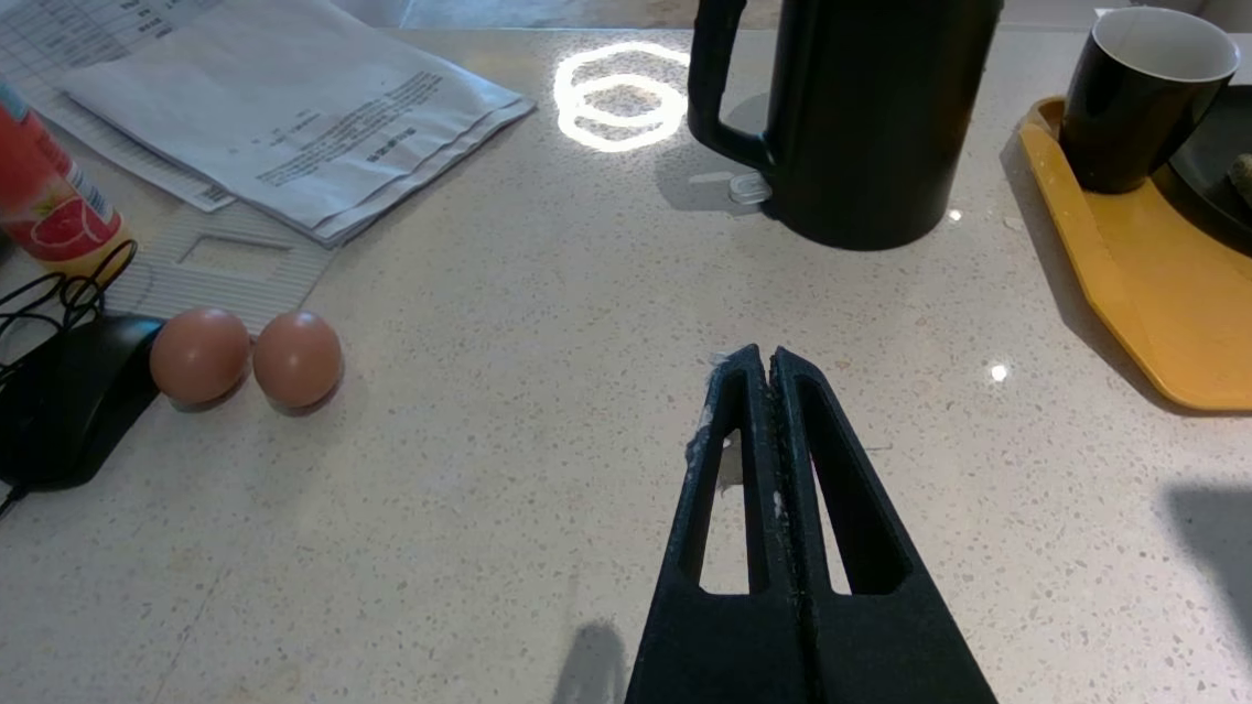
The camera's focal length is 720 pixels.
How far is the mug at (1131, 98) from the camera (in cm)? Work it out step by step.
True size ≈ 8.2 cm
Edges: (1073, 75), (1194, 123)
Size in the image = √((1194 − 1073)² + (123 − 75)²) = 130 px
Distance from the camera = focal length × true size ÷ size in the image = 720 × 8.2 ÷ 130 = 45.4 cm
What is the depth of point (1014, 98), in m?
0.595
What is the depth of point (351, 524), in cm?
36.9
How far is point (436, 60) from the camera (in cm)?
60.3
